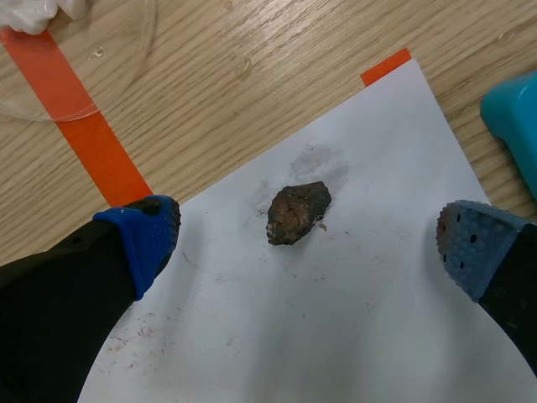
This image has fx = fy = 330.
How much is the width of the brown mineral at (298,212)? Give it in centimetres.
1.7 cm
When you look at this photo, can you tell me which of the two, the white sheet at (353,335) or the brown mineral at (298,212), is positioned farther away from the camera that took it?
the white sheet
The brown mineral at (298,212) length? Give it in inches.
1.2 in
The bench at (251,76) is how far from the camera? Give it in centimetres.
12.9 cm
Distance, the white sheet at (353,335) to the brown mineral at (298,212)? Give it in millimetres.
64 mm
